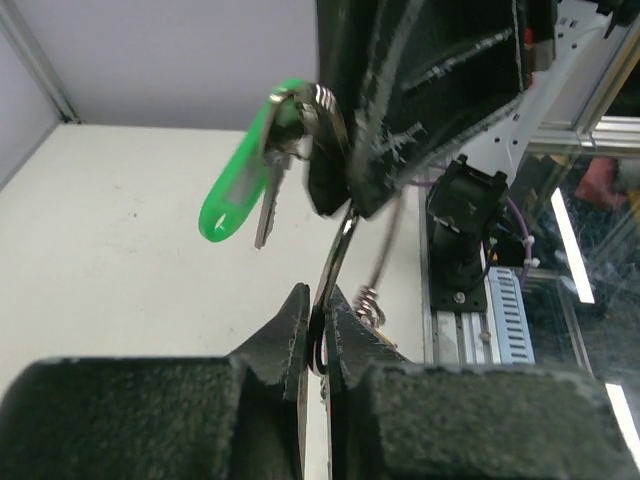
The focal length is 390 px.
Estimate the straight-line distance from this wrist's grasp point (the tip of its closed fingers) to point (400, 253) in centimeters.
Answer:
41.4

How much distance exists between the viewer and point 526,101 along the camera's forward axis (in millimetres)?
400

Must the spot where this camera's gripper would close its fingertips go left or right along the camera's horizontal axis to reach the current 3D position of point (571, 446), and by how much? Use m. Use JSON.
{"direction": "right", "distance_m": 0.019}

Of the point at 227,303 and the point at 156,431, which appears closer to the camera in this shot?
the point at 156,431

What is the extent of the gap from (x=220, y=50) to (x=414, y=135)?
0.675 metres

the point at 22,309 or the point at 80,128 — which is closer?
the point at 22,309

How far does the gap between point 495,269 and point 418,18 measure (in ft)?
1.584

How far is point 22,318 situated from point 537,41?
62.1cm

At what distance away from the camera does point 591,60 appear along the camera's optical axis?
0.620m

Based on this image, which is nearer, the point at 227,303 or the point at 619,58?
the point at 227,303

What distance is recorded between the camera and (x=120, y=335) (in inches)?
19.25

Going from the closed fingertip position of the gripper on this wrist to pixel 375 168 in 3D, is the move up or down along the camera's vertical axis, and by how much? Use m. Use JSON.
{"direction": "up", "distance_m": 0.038}

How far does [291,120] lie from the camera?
10.3 centimetres

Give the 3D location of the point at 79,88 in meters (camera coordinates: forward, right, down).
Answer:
(0.776, -0.482, -0.311)

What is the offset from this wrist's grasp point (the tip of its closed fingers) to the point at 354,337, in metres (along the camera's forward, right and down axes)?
(-0.057, 0.008, 0.004)

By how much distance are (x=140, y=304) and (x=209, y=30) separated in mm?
464

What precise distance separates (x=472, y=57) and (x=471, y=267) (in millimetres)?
427

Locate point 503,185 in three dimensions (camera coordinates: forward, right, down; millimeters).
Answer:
(423, 199, -63)

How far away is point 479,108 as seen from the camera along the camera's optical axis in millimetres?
133

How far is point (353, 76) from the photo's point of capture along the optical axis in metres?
0.114

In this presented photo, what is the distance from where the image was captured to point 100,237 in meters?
0.589

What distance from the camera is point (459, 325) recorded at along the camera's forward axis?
19.09 inches

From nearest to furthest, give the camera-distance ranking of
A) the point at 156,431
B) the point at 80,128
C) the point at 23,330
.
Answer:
1. the point at 156,431
2. the point at 23,330
3. the point at 80,128

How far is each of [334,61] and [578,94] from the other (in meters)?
0.735

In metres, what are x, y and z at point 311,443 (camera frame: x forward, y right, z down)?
(0.093, -0.002, 0.048)

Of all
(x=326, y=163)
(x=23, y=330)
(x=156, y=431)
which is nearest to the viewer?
(x=156, y=431)

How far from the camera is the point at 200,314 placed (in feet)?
1.647
